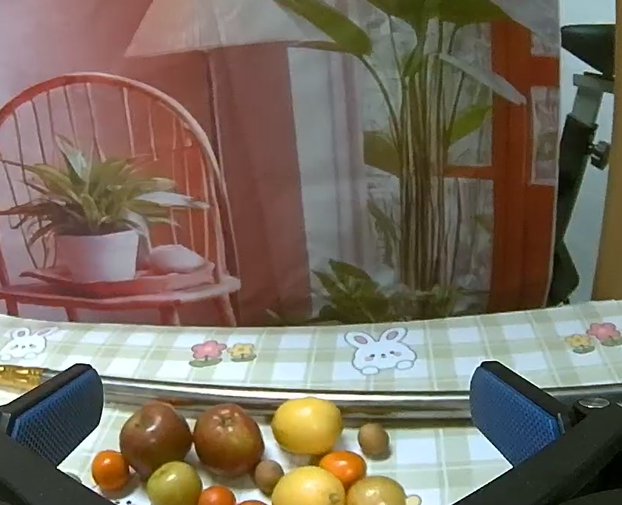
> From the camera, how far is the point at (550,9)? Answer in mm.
683 millimeters.
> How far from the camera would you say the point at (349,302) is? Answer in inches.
34.8 inches.
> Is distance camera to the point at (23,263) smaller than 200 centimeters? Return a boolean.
True
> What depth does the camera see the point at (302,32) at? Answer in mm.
707 millimeters.
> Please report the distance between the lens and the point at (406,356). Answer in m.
0.607 meters.
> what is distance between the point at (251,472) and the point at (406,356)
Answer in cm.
22.1 centimeters.
